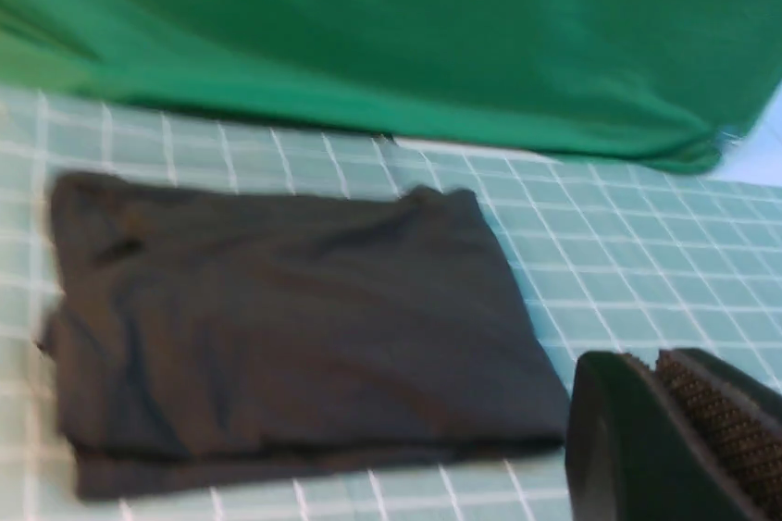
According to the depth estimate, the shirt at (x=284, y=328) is 50.8 cm from the camera.
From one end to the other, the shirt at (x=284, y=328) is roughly 33.0 cm.
